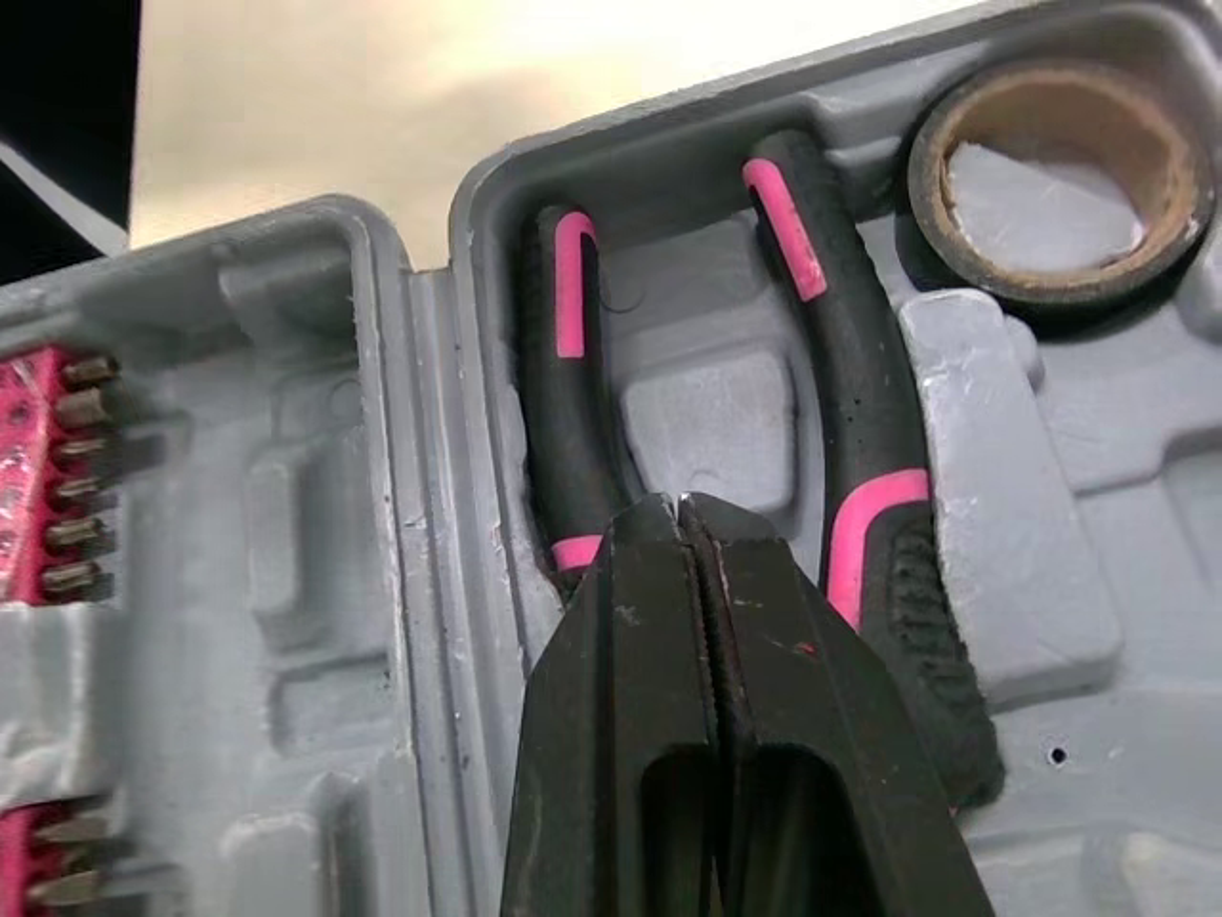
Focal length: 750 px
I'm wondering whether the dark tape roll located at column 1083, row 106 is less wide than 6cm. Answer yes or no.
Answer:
yes
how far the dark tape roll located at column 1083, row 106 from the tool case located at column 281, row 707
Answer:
Straight line: 14.8cm.
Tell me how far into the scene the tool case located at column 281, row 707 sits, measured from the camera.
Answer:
About 11.0cm from the camera.
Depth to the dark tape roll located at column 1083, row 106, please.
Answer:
Roughly 10.9cm.
